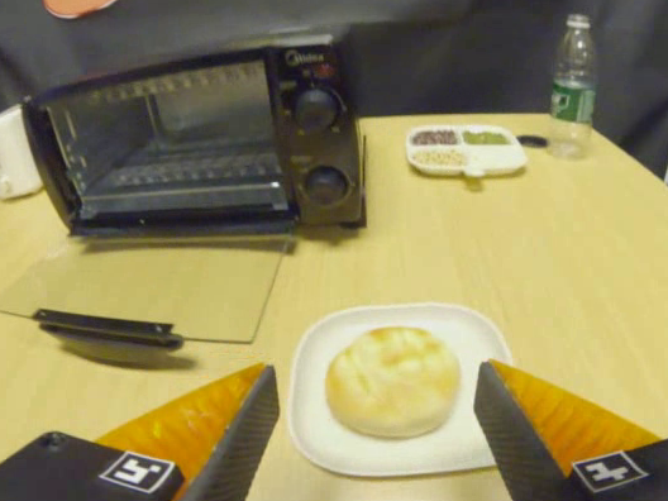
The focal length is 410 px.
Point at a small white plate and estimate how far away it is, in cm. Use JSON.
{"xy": [346, 451], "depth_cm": 19.4}
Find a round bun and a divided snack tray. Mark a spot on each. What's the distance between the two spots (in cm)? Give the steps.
Round bun: pixel (396, 368), depth ≈ 20.4 cm
Divided snack tray: pixel (475, 151), depth ≈ 49.9 cm
Difference across the image ≈ 21.9 cm
Depth difference = 49.9 − 20.4 = 29.5 cm
Total distance = √(difference across the image² + depth difference²) = √(21.9² + 29.5²) = 36.7 cm
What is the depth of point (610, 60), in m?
0.723
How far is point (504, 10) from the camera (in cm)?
69.2
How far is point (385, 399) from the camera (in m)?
0.195
